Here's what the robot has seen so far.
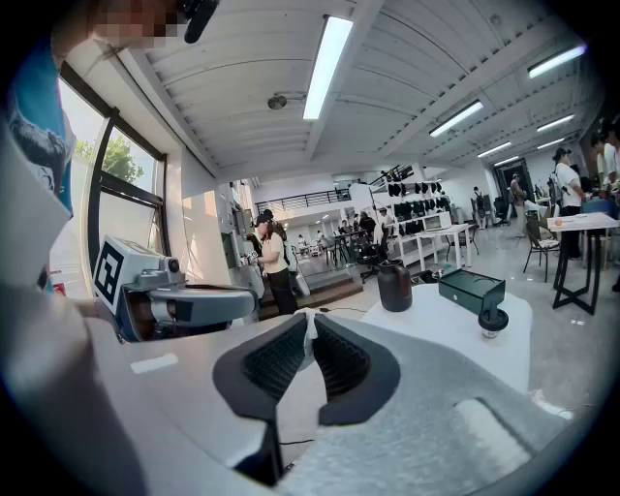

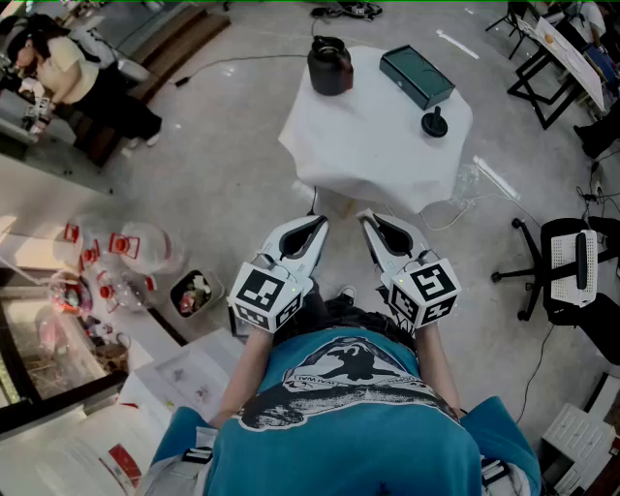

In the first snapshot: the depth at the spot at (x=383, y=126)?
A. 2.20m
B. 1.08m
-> A. 2.20m
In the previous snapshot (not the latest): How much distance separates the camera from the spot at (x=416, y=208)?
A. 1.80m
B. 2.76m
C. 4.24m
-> B. 2.76m
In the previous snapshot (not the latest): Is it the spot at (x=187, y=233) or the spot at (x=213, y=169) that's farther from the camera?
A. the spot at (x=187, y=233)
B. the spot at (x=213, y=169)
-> B. the spot at (x=213, y=169)
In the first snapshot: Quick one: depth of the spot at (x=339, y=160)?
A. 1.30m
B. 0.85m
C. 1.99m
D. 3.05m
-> D. 3.05m
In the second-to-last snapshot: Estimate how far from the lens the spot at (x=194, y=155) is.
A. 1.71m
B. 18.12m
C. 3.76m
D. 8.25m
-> A. 1.71m
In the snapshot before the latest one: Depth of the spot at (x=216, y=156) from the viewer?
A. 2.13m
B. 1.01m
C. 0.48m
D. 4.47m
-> A. 2.13m
